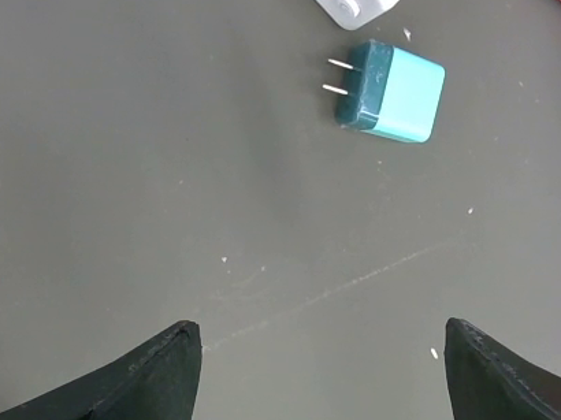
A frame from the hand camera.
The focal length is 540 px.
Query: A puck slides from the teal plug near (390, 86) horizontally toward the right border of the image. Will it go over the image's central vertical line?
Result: No
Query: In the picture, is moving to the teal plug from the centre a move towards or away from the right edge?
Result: Towards
